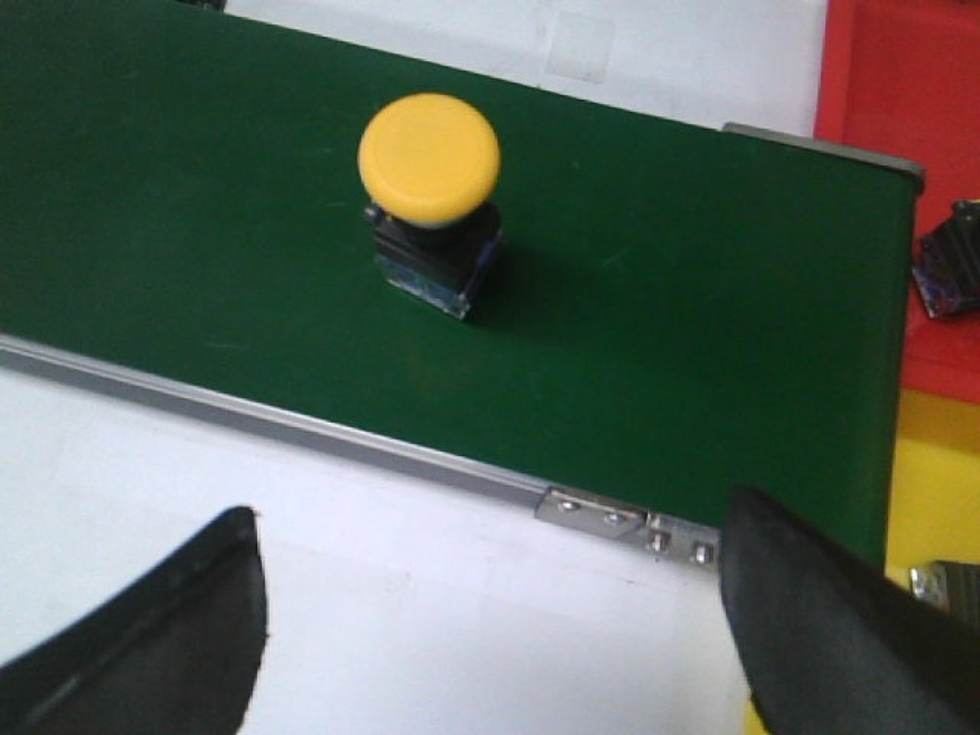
Operator: Is the measured width of the yellow button below 7 cm?
Robot: yes
Operator: To get the red tray located at (899, 77) over to the yellow button, would it have to go right or left in the image?
Robot: left
Operator: Answer farther or closer: relative to the camera, which way must the red tray located at (899, 77) move to reach the yellow button?
Robot: closer
